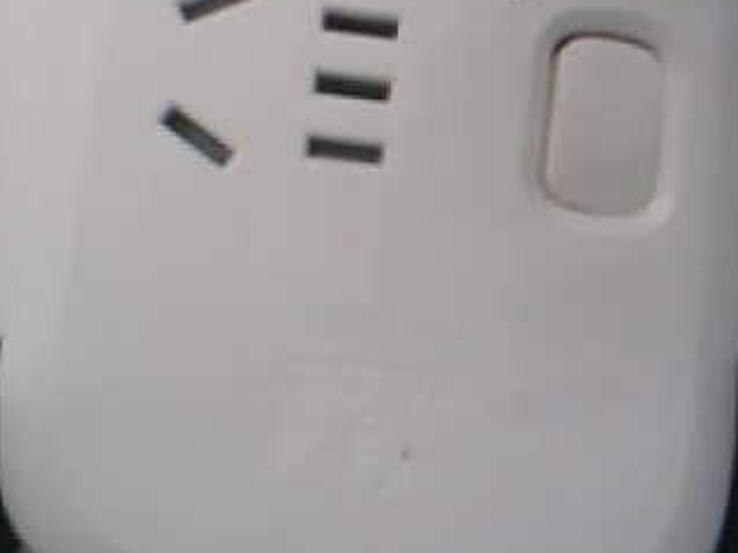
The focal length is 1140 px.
Find the depth of the spot at pixel (327, 38). Tell me briefly. -> It's 10.7 cm away.
how about the strip at pixel (385, 352), is it farther than 20 cm from the camera
Yes or no? -> no
The spot at pixel (385, 403) — depth? Tell me briefly. -> That's 10.6 cm.
